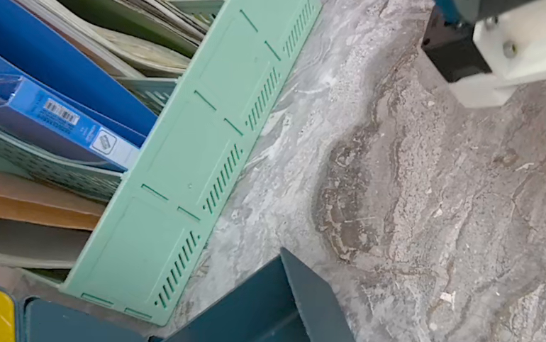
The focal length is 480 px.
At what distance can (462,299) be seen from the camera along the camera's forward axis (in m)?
0.280

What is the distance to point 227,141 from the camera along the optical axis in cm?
43.6

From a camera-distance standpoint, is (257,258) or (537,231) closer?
(537,231)

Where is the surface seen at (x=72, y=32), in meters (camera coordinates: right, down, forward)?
(-0.133, -0.090, 0.400)

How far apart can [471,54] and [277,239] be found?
0.228 meters

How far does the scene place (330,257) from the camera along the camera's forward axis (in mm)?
353

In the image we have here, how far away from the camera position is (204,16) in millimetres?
466

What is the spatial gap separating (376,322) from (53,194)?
0.801 feet

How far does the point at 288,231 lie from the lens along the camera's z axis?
0.387m

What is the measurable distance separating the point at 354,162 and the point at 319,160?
34 millimetres

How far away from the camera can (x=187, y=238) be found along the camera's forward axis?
417 millimetres

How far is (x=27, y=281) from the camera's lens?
39.2 cm

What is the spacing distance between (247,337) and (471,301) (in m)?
0.150

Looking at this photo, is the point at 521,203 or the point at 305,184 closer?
the point at 521,203

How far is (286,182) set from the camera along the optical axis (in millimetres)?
414

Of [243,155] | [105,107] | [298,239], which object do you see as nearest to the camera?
[298,239]

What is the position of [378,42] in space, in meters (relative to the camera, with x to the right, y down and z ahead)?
(0.096, -0.108, 0.430)

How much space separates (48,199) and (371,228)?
0.216 meters

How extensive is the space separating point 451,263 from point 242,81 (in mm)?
237

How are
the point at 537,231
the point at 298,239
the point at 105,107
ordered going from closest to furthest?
the point at 537,231, the point at 298,239, the point at 105,107

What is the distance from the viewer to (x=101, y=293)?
0.366 meters

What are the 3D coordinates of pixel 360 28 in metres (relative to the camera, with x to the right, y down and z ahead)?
(0.084, -0.126, 0.452)

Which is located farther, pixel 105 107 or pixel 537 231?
pixel 105 107
